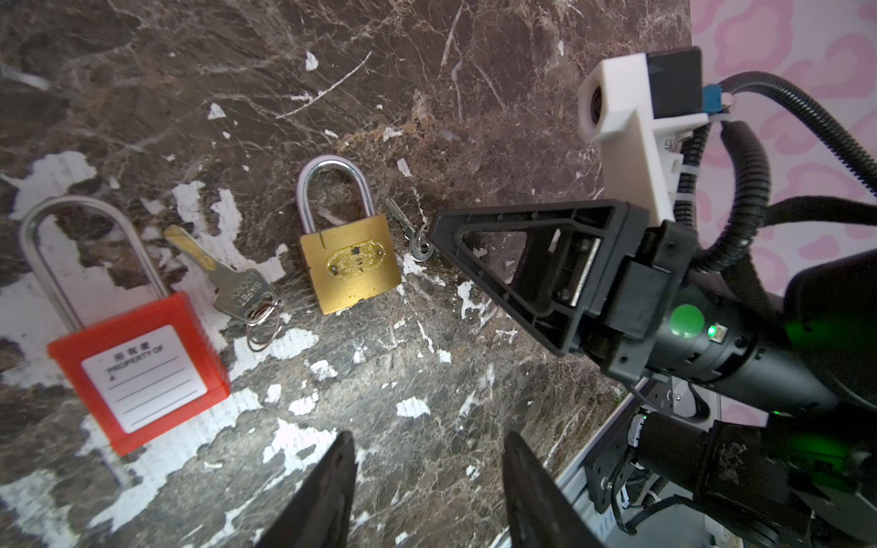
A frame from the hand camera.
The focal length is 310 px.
(1) Which way, right or left, should you tell someone standing behind the camera and facing the same way to turn so the red padlock seen at (141, 364) is straight ahead?
Solution: left
(2) If a cloth were dragged sideways across the view toward the left, which would be the final one it met, the brass padlock seen at (348, 254) or the red padlock seen at (141, 364)?
Solution: the red padlock
(3) As the camera sees it, are both 'the gripper isn't right of the small key seen at (245, 292)' and 'the small key seen at (245, 292) isn't left of the gripper' true?
Solution: no
(4) Which side of the small key seen at (245, 292) would you tap to send it toward the middle of the picture, right or left?
Solution: left
